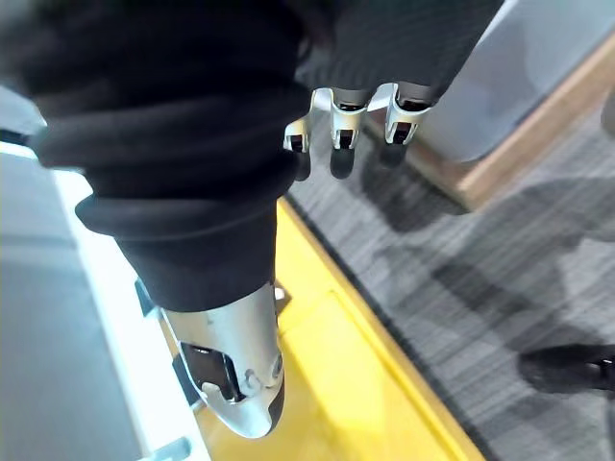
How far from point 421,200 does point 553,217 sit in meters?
0.22

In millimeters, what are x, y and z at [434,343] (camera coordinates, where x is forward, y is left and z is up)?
(569, -260, -197)

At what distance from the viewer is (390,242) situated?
64.4 cm

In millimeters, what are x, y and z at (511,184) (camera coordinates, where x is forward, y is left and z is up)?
(524, -377, 103)

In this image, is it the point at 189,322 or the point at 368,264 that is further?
the point at 368,264

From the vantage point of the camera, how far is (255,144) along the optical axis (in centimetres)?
5.2

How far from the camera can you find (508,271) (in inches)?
20.21

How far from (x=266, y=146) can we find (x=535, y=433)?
2.201ft

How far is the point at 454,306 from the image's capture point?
1.838ft

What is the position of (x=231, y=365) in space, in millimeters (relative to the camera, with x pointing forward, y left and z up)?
(68, 16, -29)

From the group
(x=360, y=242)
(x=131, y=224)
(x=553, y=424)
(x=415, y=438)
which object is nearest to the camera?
(x=131, y=224)

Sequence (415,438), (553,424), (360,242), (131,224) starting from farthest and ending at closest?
(360,242) > (553,424) > (415,438) > (131,224)

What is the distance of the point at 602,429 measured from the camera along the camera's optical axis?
0.43m

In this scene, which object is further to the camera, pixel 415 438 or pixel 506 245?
pixel 506 245

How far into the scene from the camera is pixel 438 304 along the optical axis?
1.884ft

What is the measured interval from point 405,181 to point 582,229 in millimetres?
301

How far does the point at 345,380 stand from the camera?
43.4 cm

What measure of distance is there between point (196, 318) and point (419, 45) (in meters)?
0.07

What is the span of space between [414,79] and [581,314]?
585mm

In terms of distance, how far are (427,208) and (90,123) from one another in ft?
2.08

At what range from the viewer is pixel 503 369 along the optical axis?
512 millimetres

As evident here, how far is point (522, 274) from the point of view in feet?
1.65

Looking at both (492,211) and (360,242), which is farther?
(360,242)
